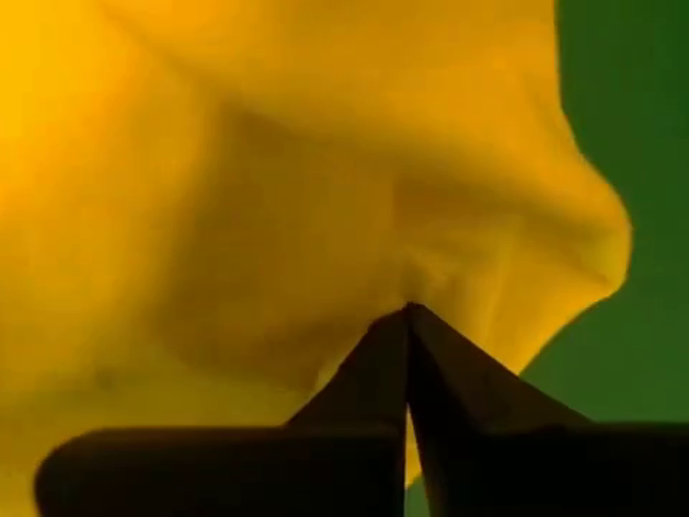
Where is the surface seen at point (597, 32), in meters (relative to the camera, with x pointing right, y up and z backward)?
(0.059, 0.052, -0.105)

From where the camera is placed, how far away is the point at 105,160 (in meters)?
0.094

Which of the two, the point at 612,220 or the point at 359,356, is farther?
the point at 612,220

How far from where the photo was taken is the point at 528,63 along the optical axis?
0.344 ft

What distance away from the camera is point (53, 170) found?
94mm

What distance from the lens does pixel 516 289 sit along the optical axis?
114 mm

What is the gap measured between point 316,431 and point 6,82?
0.097 metres

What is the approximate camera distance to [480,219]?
0.352 feet

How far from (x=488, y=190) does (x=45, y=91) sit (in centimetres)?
9.4

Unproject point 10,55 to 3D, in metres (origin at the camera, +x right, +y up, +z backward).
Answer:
(-0.064, 0.039, -0.090)

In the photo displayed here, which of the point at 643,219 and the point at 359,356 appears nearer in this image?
the point at 359,356

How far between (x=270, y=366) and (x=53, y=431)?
0.050 metres

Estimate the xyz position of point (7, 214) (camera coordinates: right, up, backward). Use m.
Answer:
(-0.068, 0.009, -0.094)

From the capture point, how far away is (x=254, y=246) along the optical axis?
0.102 metres

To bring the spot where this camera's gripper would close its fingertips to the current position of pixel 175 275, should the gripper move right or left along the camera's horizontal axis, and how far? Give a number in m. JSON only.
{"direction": "left", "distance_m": 0.049}

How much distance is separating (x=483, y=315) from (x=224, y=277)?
6.2cm

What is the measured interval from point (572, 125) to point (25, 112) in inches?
4.67

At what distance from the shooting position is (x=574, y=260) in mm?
116

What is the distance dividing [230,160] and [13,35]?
46mm

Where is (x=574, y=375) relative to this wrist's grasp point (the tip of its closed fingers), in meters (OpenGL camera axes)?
(0.051, -0.013, -0.018)

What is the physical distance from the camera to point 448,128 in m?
0.101

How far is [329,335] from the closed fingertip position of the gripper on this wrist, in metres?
0.017

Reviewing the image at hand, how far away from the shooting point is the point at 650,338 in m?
0.128
